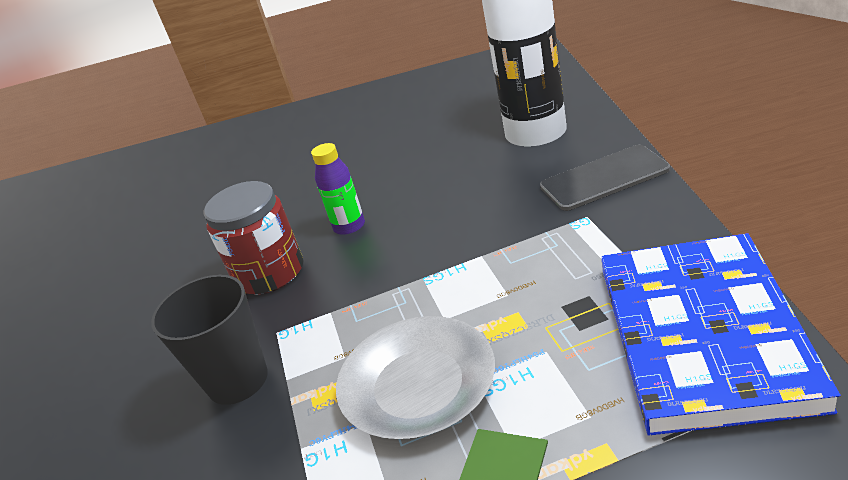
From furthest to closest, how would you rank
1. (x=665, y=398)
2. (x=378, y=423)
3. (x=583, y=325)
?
(x=583, y=325) > (x=378, y=423) > (x=665, y=398)

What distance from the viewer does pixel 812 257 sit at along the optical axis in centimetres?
194.3

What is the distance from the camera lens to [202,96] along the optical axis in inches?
107.73

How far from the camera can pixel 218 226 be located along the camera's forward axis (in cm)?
81.1

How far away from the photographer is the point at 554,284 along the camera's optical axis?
766 millimetres

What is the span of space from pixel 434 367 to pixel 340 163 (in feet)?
1.01

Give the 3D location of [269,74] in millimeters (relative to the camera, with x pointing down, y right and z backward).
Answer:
(-622, -580, -2726)

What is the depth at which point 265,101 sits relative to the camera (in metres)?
2.78

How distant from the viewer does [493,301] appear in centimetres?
76.5

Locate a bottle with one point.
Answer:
(337, 190)

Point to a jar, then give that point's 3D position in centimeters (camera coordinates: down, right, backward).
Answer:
(253, 236), at (-0.4, -19.1, -81.5)

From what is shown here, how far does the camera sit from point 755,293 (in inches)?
26.13

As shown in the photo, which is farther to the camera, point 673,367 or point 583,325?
point 583,325

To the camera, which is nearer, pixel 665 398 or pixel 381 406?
pixel 665 398

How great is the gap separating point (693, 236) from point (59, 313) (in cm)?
77.7

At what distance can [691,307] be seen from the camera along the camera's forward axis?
0.67m

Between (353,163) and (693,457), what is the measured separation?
66.5 centimetres

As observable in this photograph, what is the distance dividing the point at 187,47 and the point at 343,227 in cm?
198.2

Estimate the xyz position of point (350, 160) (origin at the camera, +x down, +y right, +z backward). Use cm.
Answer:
(-11.9, -11.0, -109.0)
